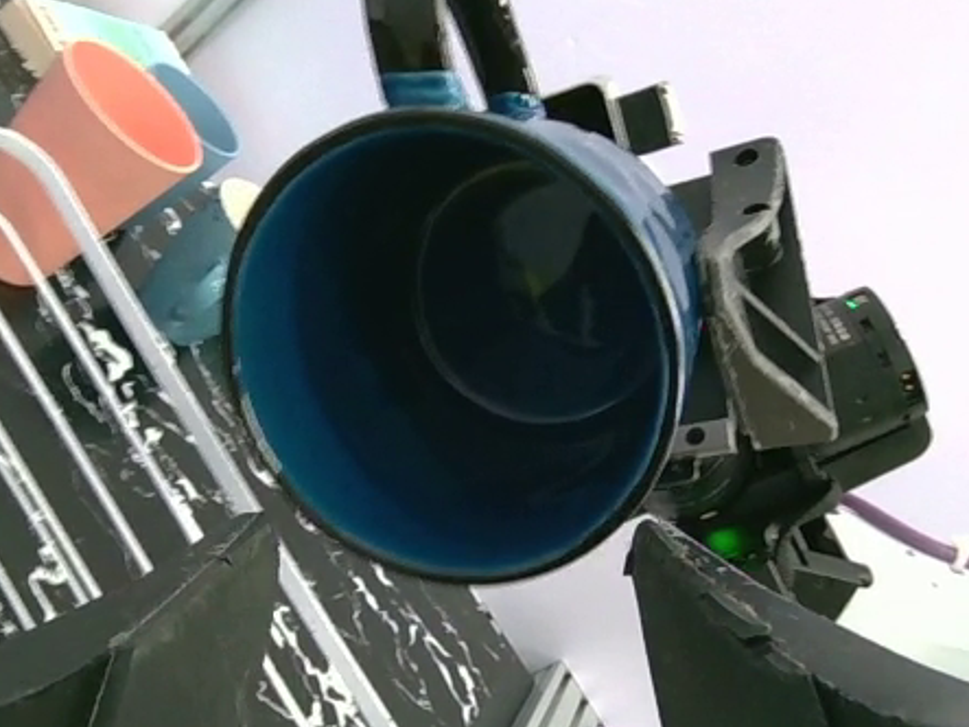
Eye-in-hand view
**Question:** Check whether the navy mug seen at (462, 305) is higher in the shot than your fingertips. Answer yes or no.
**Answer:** yes

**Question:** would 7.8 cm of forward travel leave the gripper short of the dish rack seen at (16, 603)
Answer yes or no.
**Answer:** yes

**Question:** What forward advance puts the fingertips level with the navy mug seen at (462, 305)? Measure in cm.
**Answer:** 7.5 cm

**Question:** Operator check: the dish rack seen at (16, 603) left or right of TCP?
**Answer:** left

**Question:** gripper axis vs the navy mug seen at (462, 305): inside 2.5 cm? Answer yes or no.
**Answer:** yes

